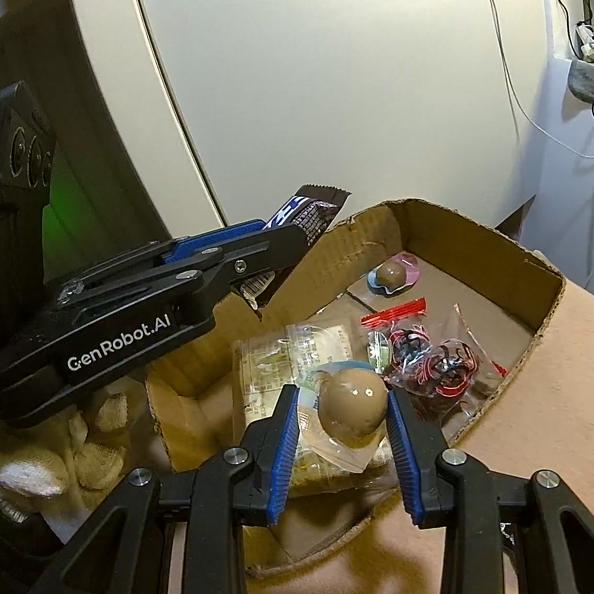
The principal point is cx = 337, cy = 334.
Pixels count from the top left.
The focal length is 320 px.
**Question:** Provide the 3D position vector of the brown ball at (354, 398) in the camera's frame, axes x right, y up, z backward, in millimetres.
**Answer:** (5, -29, -109)

